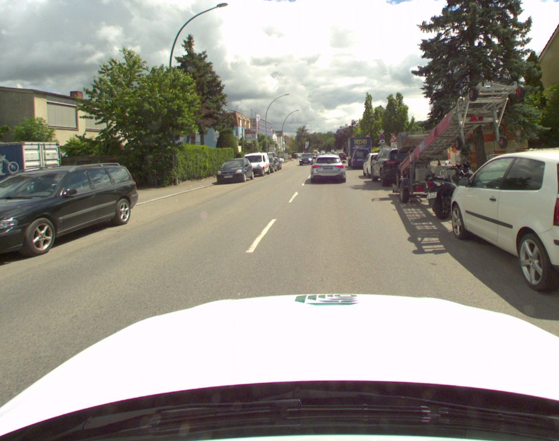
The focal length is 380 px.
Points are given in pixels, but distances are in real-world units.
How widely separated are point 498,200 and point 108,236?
7278mm

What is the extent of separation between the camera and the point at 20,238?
257 inches

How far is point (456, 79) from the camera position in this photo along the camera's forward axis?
62.7 feet

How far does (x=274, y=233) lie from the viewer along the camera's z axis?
7.43 m

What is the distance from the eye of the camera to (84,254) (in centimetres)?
674

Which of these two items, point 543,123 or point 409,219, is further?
point 543,123

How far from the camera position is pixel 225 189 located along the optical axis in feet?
60.3

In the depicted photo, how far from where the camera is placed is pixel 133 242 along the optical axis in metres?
7.68

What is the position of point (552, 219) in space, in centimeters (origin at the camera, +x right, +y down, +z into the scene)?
(272, 1, 356)

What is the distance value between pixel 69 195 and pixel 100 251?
5.21 feet

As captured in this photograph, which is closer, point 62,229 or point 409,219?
point 62,229

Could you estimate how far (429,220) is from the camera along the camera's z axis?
8070 millimetres

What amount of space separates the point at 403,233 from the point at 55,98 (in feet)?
88.9

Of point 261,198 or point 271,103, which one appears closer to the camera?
point 261,198

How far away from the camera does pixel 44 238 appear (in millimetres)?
7155

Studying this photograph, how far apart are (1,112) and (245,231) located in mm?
24426

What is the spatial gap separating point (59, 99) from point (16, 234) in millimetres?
24362

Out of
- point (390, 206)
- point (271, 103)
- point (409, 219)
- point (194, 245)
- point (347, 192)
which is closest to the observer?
point (194, 245)

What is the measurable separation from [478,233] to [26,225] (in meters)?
7.01

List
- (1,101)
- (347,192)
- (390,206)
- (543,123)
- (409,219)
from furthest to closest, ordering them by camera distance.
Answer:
(1,101)
(543,123)
(347,192)
(390,206)
(409,219)

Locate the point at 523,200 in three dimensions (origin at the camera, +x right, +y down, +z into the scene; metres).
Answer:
(2.77, -0.21, 4.07)

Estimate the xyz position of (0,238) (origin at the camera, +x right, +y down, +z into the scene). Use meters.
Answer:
(-4.11, 0.20, 6.31)

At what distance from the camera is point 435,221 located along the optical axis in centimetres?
785
